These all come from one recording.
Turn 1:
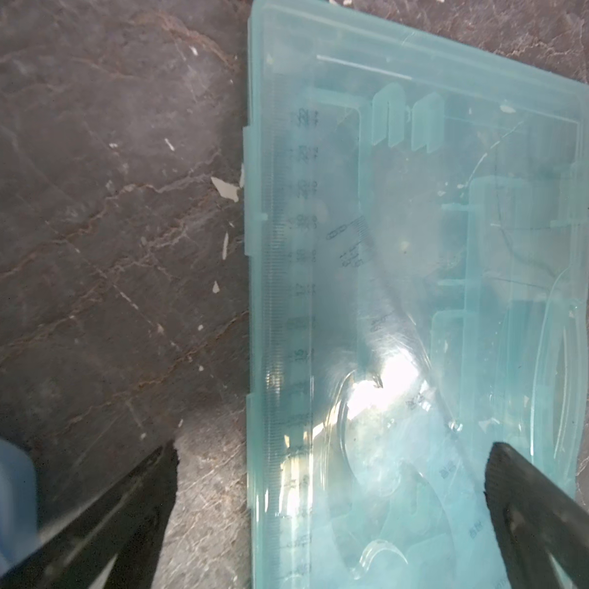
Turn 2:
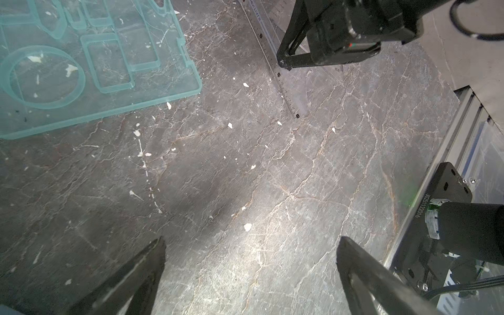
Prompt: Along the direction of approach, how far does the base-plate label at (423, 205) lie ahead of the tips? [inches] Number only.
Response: 5.0

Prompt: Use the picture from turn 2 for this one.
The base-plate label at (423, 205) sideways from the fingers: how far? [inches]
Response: right: 9.6

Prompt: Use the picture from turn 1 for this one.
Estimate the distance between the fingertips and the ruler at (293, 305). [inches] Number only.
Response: 1.9

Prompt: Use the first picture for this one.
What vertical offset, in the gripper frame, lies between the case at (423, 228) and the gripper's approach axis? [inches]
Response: up: 1.8

